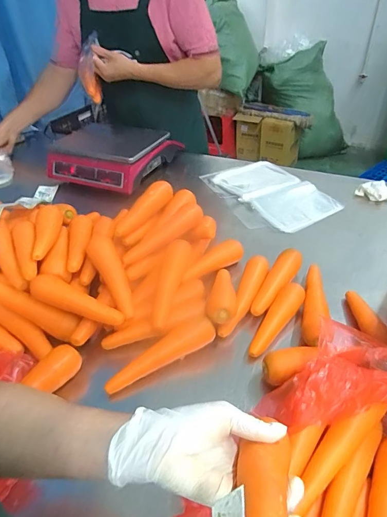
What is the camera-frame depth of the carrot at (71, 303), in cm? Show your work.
Edges: (30, 282), (124, 318)
Physical size parallel to the image plane ≈ 16.3 cm
Size in pixels = sqrt((124 - 30)^2 + (318 - 282)^2) = 101 px
Focal length ≈ 350 px
Distance = focal length * physical size / size in pixels = 350 * 16.3 / 101 = 56.5 cm
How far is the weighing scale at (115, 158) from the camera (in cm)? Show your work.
Edges: (50, 147), (171, 161)
Physical size parallel to the image plane ≈ 35.9 cm
Size in pixels = sqrt((171 - 50)^2 + (161 - 147)^2) = 122 px
Distance = focal length * physical size / size in pixels = 350 * 35.9 / 122 = 103.0 cm
